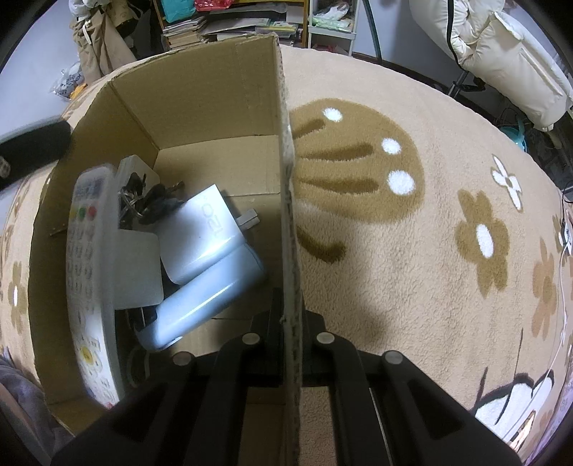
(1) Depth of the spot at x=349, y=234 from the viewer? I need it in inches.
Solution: 7 inches.
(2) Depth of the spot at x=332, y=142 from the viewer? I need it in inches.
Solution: 8 inches.
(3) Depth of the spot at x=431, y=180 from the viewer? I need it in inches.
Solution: 7 inches.
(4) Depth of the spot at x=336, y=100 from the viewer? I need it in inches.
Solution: 9 inches.
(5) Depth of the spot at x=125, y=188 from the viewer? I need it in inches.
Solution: 5 inches.
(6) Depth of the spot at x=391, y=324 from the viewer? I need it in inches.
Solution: 6 inches.
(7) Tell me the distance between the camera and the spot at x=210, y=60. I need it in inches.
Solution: Roughly 4 inches.
